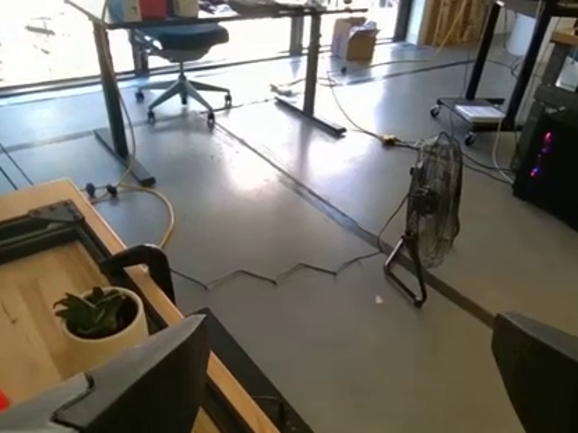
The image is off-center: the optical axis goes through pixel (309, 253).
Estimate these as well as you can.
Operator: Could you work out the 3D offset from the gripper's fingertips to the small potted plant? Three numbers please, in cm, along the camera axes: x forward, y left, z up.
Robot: (32.6, 21.8, -4.2)
